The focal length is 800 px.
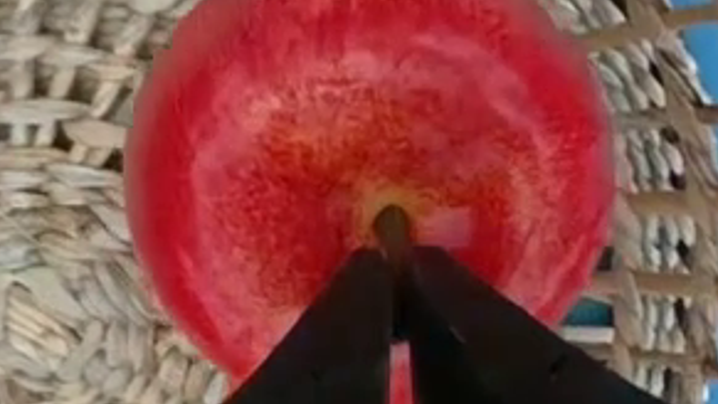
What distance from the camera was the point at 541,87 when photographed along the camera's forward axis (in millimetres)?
120

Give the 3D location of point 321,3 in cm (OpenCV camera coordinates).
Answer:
(-0.6, -2.9, 11.5)

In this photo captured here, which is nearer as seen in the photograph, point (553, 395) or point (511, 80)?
point (553, 395)

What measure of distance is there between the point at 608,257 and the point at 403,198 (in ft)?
0.41

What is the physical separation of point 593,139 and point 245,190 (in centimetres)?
5.4

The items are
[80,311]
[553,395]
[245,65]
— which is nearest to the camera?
[553,395]

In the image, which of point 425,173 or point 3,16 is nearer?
point 425,173

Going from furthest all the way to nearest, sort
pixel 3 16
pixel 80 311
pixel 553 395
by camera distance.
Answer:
1. pixel 80 311
2. pixel 3 16
3. pixel 553 395

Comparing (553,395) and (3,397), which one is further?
(3,397)

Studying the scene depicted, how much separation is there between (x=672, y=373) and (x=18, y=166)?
0.19 metres

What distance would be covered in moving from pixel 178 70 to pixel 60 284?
13.8cm

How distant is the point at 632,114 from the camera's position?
20.6cm

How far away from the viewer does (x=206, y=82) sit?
4.63 inches

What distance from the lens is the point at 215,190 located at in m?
0.12

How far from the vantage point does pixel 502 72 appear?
117 millimetres

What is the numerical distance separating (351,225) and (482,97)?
0.03 m

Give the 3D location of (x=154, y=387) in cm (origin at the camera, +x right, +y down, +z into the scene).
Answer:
(-6.3, 5.7, 24.5)

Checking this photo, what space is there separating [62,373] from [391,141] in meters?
0.17

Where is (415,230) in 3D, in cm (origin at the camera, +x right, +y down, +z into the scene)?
(0.8, 0.4, 11.8)

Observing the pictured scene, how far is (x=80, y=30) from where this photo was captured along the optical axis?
210 mm

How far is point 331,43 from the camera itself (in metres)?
0.11

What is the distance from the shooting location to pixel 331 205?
0.385 ft

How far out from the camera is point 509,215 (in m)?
0.12
